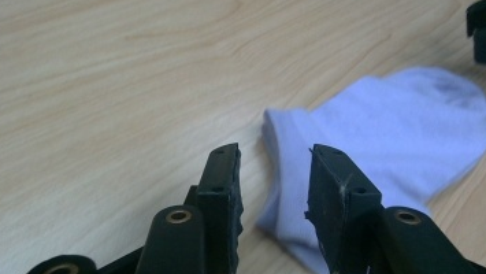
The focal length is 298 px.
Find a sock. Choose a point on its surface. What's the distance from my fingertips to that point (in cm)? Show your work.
Where the fingertips would meet: pixel (273, 180), depth ~ 11.4 cm
Sock: pixel (384, 133), depth ~ 18.7 cm
Ahead = object depth - fingertip depth = 18.7 - 11.4 = 7.3 cm
Right of the fingertips ~ 7.6 cm
Down from the fingertips ~ -2.4 cm
Straight-line distance = sqrt(ahead**2 + right**2 + down**2) = sqrt(7.3**2 + 7.6**2 + (-2.4)**2) = 10.8 cm
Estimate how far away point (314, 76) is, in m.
0.208
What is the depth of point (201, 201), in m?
0.072
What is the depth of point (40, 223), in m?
0.127
